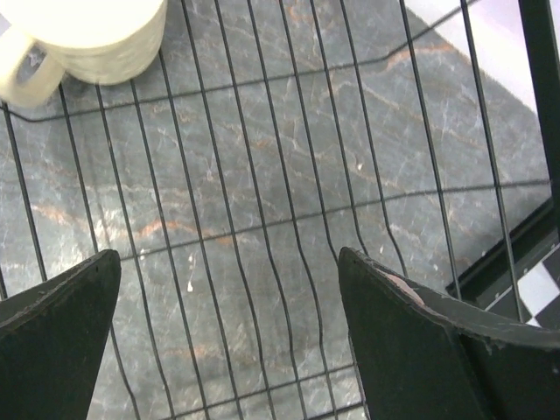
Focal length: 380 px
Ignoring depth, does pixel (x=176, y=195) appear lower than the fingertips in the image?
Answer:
No.
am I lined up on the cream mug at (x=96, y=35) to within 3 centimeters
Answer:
no
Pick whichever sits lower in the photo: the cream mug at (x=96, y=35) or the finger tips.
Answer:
In the photo, the finger tips appear lower than the cream mug at (x=96, y=35).
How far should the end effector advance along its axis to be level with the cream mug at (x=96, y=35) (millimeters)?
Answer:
122 millimeters in the pointing direction.
